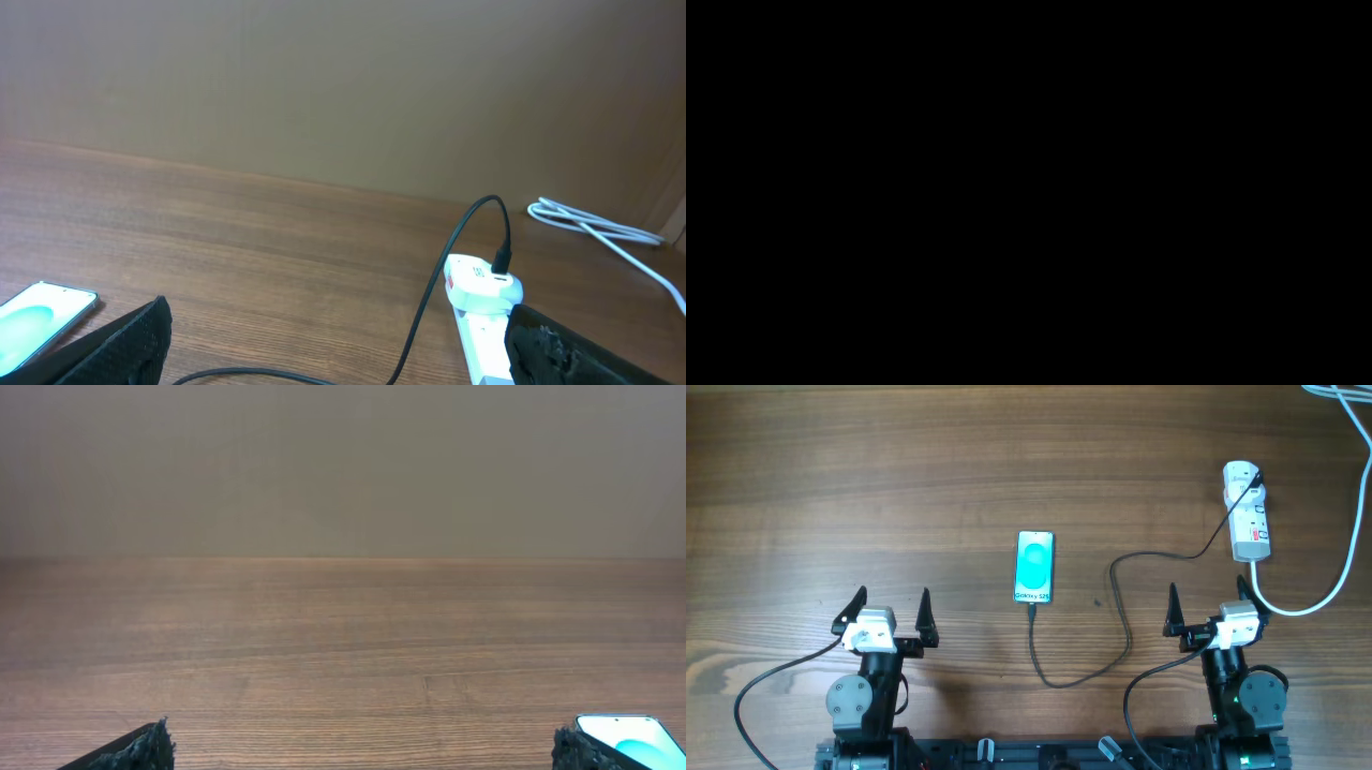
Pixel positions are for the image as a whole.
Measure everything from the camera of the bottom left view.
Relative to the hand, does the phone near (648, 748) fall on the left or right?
For the phone near (648, 748), it's right.
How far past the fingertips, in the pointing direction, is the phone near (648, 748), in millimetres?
Still 157 millimetres.
